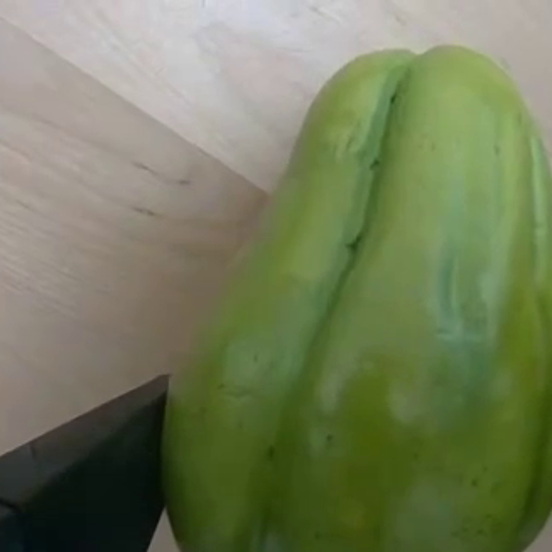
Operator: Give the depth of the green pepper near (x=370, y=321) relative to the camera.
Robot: 80 mm
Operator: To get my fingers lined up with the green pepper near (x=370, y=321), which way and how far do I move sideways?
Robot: left 5 mm
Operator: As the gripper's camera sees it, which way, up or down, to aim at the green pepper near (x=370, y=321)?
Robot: up
